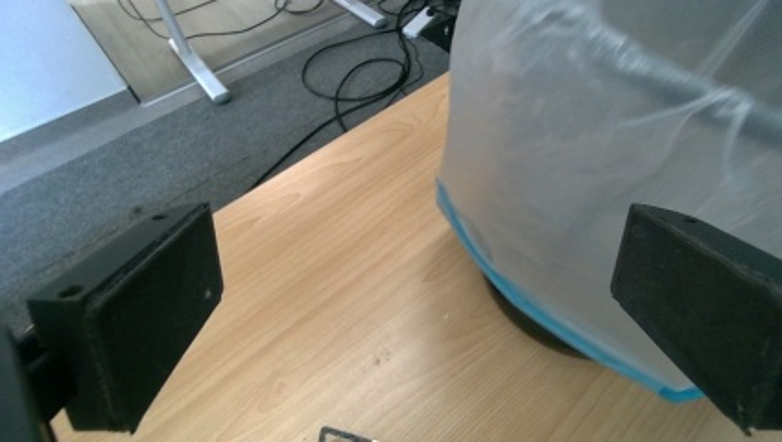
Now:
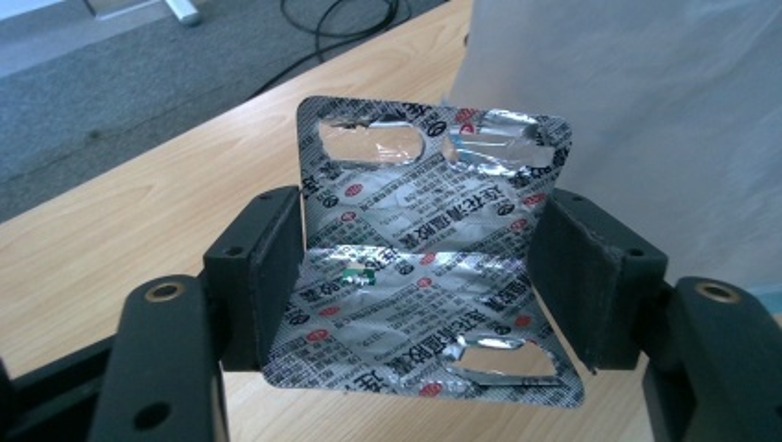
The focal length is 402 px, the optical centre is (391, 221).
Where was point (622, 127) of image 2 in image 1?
[581, 215]
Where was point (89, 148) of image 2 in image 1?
[132, 222]
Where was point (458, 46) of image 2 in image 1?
hidden
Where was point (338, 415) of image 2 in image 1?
out of view
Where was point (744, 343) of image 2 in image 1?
on the gripper
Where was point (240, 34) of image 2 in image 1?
[266, 106]
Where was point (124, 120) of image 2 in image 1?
[163, 194]
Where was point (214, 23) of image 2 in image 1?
[243, 98]
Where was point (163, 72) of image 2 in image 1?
[197, 148]
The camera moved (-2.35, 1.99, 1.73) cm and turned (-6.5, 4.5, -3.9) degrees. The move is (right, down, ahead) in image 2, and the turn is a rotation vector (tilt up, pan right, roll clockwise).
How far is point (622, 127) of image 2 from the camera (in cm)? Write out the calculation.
In image 1: (581, 215)
Lens distortion: small
Without the rotation = (581, 215) rotated by (6.5, -4.5, 3.9) degrees = (546, 182)
Disparity in x = 546 - 622 = -76 px
Pixels from centre = 546 - 391 = 155 px
Depth = (focal length * move right - pixels from centre * move ahead) / disparity = (402 * (-2.35) - 155 * 1.73) / (-76) = (-944.7 - 268.15) / (-76) = -1212.85 / (-76) = 16.0 cm
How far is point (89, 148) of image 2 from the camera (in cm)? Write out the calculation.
In image 1: (132, 222)
Lens distortion: small
Without the rotation = (132, 222) rotated by (6.5, -4.5, 3.9) degrees = (84, 155)
Disparity in y = 155 - 148 = 7 px, too small to triangulate
Depth: about 111.8 cm
